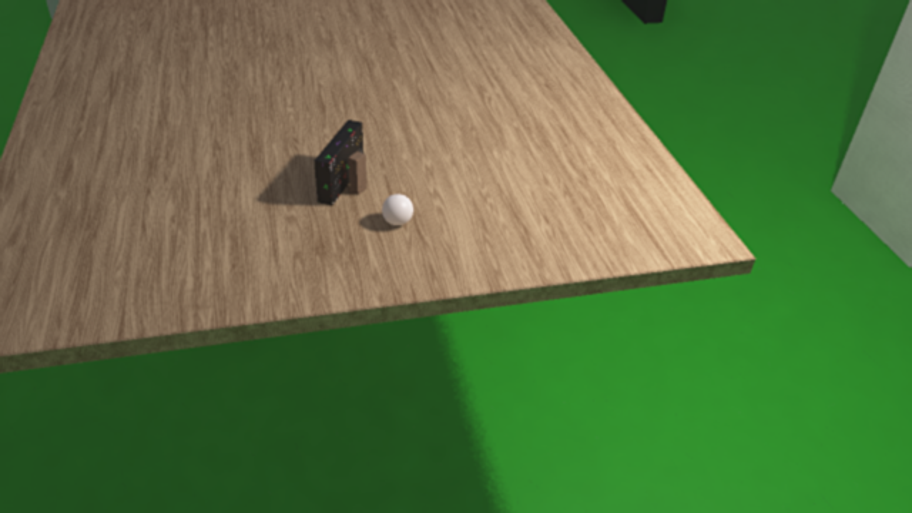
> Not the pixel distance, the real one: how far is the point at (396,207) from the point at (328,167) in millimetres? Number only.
111
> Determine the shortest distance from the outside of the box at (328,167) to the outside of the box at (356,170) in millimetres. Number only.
10
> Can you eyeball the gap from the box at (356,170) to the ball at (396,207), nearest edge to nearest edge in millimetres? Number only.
65
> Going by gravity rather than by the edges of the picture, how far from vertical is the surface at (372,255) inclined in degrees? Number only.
90
